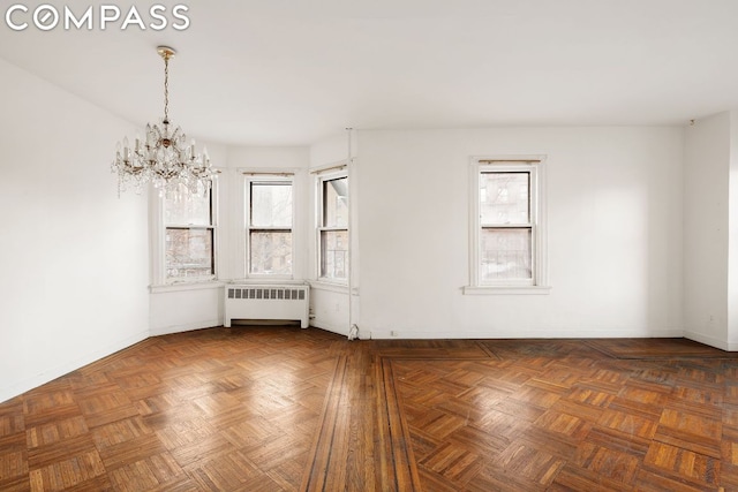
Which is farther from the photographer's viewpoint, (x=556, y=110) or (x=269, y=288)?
(x=269, y=288)

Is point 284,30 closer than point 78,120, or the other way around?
point 284,30

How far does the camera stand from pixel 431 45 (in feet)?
8.09

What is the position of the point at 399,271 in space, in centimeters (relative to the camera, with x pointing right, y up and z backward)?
(38, -32, -434)

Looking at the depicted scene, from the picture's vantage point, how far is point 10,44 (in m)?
2.45

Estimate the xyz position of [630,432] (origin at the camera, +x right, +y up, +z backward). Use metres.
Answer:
(1.70, -1.21, -2.26)

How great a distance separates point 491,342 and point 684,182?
3109 millimetres

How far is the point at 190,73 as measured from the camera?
2875 millimetres

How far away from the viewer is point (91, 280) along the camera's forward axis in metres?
3.54

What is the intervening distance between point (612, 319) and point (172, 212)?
584cm

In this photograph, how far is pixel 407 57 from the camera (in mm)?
2615

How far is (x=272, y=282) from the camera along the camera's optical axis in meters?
5.04

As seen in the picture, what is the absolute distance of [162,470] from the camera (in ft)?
6.15

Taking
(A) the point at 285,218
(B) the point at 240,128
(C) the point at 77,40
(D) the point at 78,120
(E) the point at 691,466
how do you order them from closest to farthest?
(E) the point at 691,466 → (C) the point at 77,40 → (D) the point at 78,120 → (B) the point at 240,128 → (A) the point at 285,218

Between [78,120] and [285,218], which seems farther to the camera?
[285,218]

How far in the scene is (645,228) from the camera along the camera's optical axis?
169 inches

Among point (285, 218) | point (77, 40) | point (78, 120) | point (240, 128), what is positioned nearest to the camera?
point (77, 40)

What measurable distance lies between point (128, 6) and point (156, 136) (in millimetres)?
806

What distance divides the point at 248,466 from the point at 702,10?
3.77m

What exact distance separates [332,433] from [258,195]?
379cm

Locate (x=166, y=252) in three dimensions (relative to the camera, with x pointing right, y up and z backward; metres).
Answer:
(-2.67, -0.09, -4.59)

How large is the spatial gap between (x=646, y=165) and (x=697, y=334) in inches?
83.6

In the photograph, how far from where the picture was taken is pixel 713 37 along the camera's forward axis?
239cm
